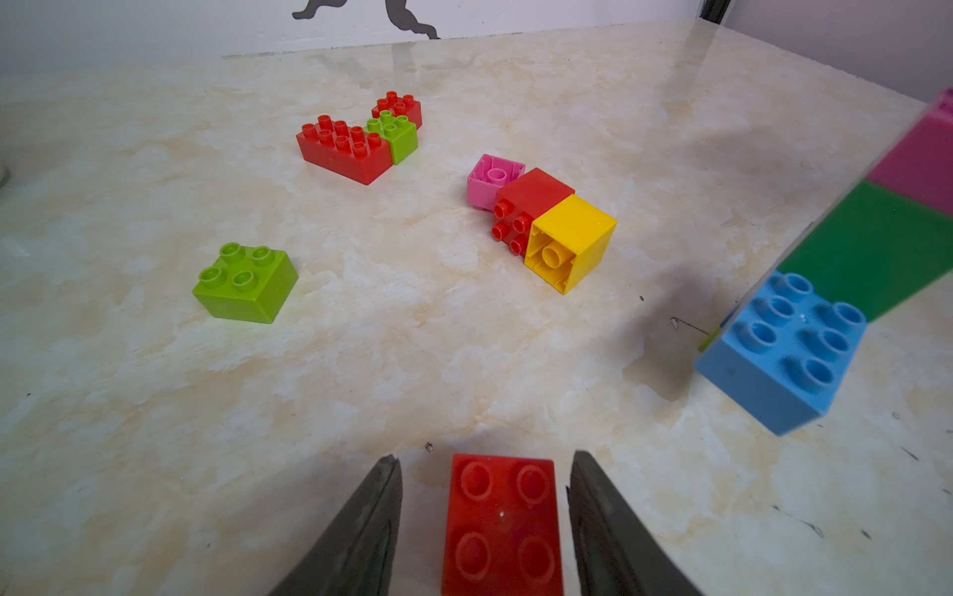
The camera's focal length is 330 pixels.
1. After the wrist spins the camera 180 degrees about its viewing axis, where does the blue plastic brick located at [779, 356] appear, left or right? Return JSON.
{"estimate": "left"}
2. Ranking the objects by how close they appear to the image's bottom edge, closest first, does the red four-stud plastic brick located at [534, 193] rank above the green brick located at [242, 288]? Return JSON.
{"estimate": "no"}
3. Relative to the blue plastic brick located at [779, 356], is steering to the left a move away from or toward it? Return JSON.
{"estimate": "away from"}
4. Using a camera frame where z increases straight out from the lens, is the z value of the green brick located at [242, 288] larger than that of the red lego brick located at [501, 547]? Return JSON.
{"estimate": "yes"}
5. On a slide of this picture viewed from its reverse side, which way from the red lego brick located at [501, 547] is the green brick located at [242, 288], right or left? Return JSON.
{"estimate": "right"}
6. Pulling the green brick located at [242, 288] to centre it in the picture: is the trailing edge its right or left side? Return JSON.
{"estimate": "left"}
